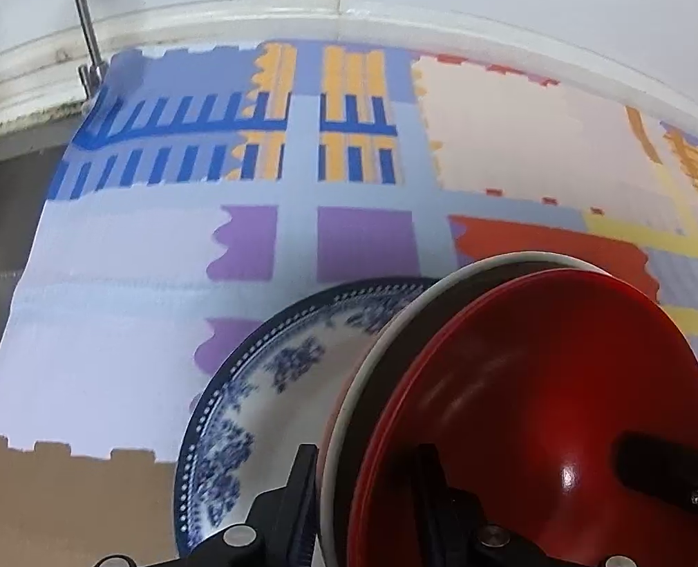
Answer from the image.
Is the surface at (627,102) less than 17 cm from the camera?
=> no
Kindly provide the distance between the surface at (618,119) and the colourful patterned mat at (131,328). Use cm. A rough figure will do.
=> 52 cm
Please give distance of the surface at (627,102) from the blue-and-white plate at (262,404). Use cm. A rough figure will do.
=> 53 cm
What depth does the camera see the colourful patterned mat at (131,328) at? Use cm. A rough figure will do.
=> 21 cm
